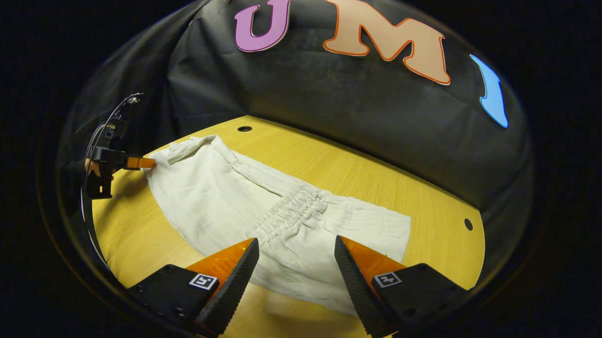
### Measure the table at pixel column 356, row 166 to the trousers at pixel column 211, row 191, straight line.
362 mm

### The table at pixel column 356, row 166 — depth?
418 mm

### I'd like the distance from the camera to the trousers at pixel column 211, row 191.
268 mm

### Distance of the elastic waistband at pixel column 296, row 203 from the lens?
218 mm

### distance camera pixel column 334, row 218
226 mm

